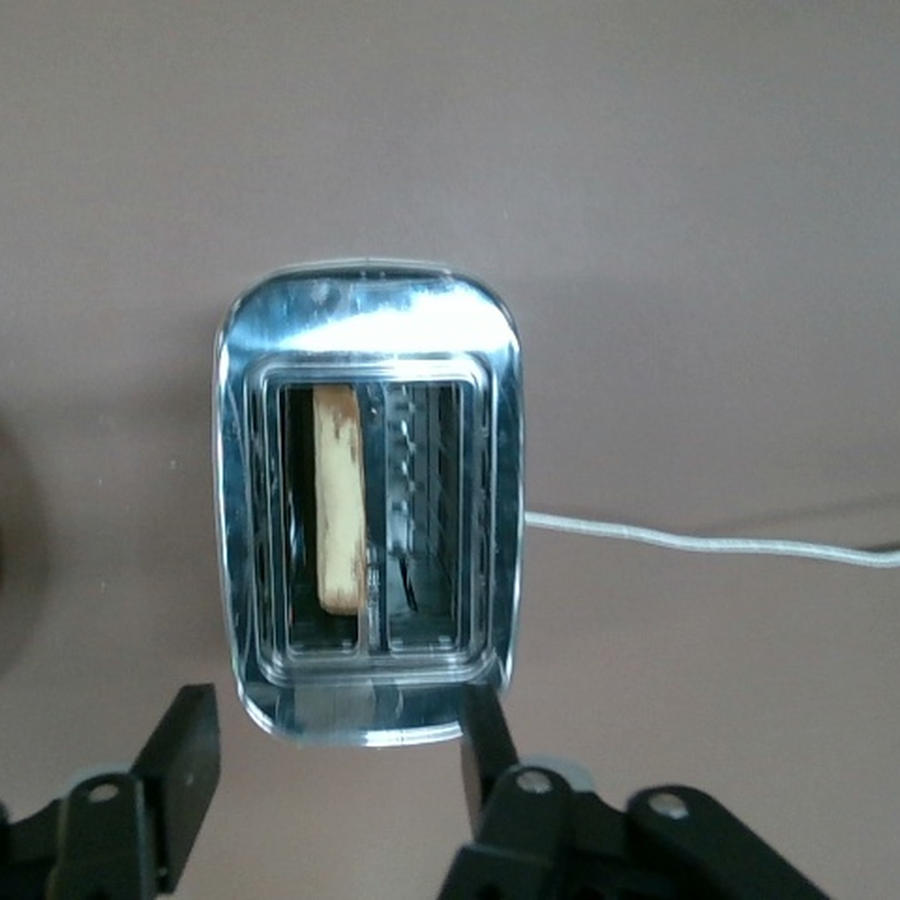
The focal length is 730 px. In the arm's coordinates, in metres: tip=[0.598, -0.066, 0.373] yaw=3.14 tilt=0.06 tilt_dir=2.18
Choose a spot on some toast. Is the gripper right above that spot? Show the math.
Toast: at (338, 495)
Going straight down, the gripper lands at: (344, 513)
Gap right in the picture ≈ -0.003 m
Gap up in the picture ≈ 0.009 m
Picture right, in the arm's axes = (cos(yaw), sin(yaw)) = (cos(3.14), sin(3.14)) = (-1.000, 0.002)
Picture up, in the arm's axes = (-sin(yaw), cos(yaw)) = (-0.002, -1.000)
Move = gap right × picture right + gap up × picture up = -0.003 × (-1.000, 0.002) + 0.009 × (-0.002, -1.000) = (0.003, -0.009) m
Target = tip + move = (0.598, -0.066) + (0.003, -0.009) = (0.601, -0.075) m
Length of the move = √(0.003² + (-0.009)²) = 0.009 m
Lined up (within 0.02 m)? 0.009 < 0.02, so yes
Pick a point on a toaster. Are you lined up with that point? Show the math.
Toaster: at (353, 707)
Going straight down, the gripper lands at: (344, 513)
Gap right in the picture ≈ 0.002 m
Gap up in the picture ≈ -0.107 m
Picture right, in the arm's axes = (cos(yaw), sin(yaw)) = (cos(3.14), sin(3.14)) = (-1.000, 0.002)
Picture up, in the arm's axes = (-sin(yaw), cos(yaw)) = (-0.002, -1.000)
Move = gap right × picture right + gap up × picture up = 0.002 × (-1.000, 0.002) + (-0.107) × (-0.002, -1.000) = (-0.002, 0.107) m
Target = tip + move = (0.598, -0.066) + (-0.002, 0.107) = (0.596, 0.041) m
Length of the move = √((-0.002)² + 0.107²) = 0.107 m
Lined up (within 0.02 m)? 0.107 ≥ 0.02, so no
